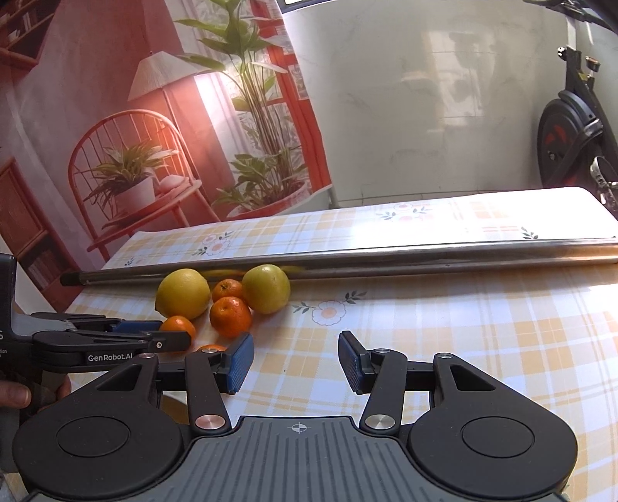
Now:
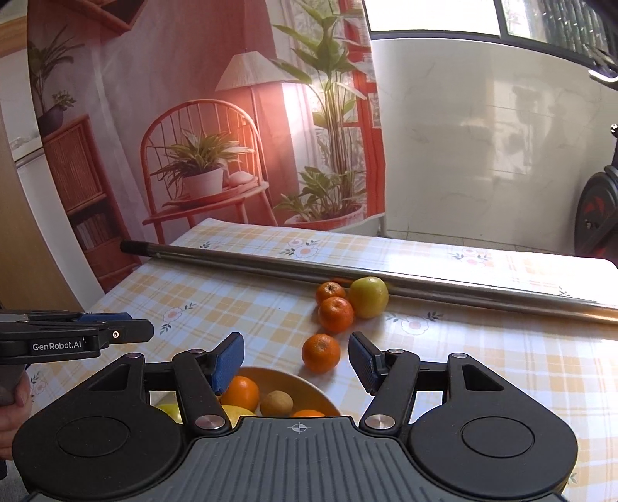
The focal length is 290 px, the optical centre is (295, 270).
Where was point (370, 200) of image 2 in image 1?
[313, 174]
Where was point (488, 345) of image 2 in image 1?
[428, 322]
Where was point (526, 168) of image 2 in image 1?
[477, 111]
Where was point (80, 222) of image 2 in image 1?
[30, 263]
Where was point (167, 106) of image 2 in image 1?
[85, 128]
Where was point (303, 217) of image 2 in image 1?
[244, 207]
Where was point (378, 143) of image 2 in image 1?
[309, 114]
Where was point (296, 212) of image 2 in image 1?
[237, 203]
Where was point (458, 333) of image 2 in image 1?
[385, 313]
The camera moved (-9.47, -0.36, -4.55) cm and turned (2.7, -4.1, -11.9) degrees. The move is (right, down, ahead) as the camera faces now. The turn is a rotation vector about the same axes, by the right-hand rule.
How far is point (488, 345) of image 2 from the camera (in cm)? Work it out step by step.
In image 1: (428, 322)
Lens distortion: too large to triangulate
Depth by eye ≈ 25.0 cm
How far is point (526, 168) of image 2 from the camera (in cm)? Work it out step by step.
In image 1: (477, 111)
Lens distortion: too large to triangulate
Depth by eye ≈ 94.4 cm
